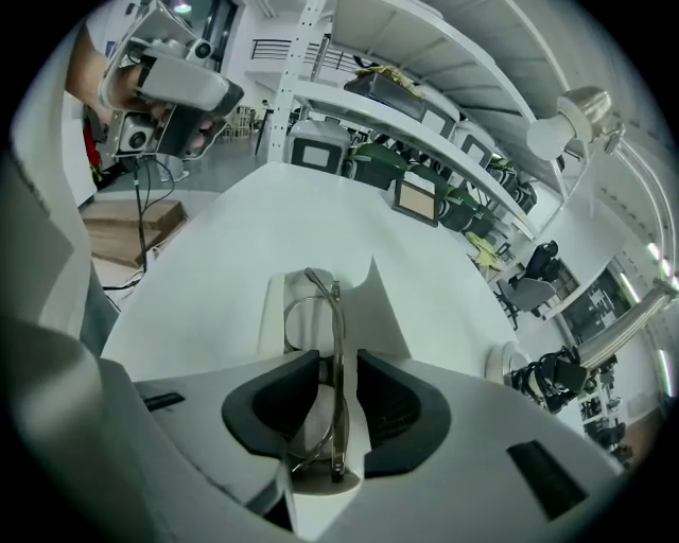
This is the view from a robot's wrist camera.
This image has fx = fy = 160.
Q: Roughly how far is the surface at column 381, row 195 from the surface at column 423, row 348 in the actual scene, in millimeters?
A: Around 457 millimeters.
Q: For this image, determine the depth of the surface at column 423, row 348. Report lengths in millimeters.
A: 156 millimeters or so.
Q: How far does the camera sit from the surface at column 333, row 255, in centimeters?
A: It's 21.5 centimeters away.
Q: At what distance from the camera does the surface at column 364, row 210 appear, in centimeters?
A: Estimated at 35.0 centimeters.
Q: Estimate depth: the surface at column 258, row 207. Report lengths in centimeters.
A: Close to 24.4 centimeters.
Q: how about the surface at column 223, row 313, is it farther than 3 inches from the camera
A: Yes.
